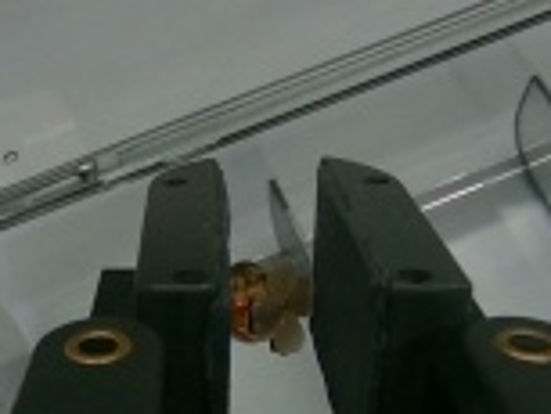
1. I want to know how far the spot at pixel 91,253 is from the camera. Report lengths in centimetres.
15.5cm
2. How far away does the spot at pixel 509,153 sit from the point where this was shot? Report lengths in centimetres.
18.5cm
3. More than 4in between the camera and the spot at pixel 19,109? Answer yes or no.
yes
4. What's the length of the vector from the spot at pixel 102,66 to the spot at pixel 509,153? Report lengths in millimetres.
104mm
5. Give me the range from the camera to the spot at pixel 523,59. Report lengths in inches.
6.6in
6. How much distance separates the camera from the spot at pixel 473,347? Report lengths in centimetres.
7.8cm
